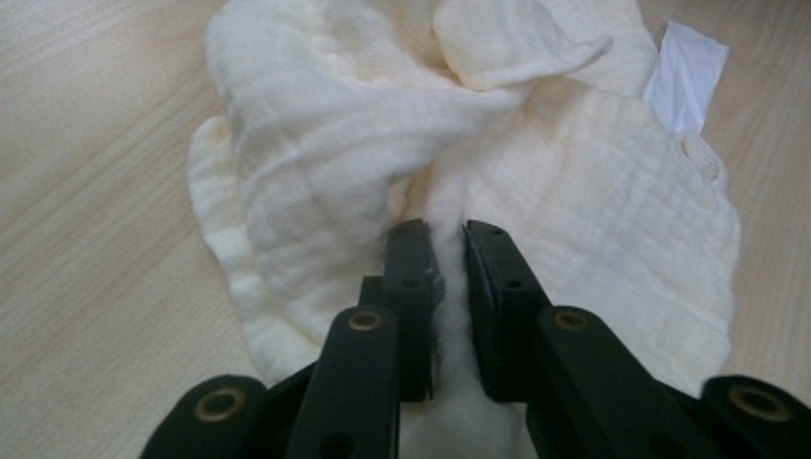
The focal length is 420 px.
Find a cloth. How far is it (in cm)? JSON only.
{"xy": [448, 111], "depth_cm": 10.0}
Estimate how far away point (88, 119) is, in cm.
12.0
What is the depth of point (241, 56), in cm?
10.2
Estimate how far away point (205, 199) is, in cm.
10.2
